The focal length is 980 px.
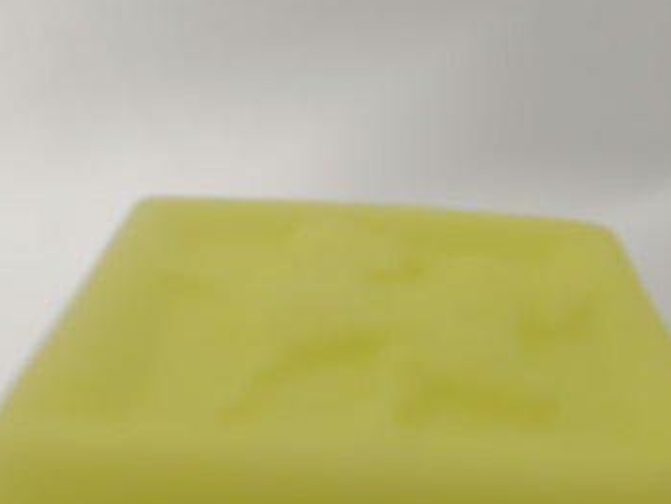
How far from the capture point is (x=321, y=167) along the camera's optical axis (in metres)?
0.215

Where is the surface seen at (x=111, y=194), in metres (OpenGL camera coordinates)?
(-0.050, 0.013, -0.220)

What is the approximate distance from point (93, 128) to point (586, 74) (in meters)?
0.107

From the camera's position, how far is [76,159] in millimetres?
217

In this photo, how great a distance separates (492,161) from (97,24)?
0.293 feet

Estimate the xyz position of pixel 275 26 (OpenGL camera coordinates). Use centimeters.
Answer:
(-1.3, 4.8, -20.5)

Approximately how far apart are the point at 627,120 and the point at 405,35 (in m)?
0.052

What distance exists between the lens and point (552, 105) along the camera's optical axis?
0.208 m

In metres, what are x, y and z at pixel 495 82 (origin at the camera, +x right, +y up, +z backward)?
(0.034, 0.036, -0.207)

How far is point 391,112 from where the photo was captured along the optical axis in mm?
210

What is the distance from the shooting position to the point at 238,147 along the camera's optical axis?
0.215 m

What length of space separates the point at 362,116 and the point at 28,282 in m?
0.086

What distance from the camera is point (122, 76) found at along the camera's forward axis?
210 millimetres

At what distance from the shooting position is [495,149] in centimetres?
21.2

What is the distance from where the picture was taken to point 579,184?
214 mm

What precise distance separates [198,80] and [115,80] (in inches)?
0.70

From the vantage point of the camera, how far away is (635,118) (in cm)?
20.9
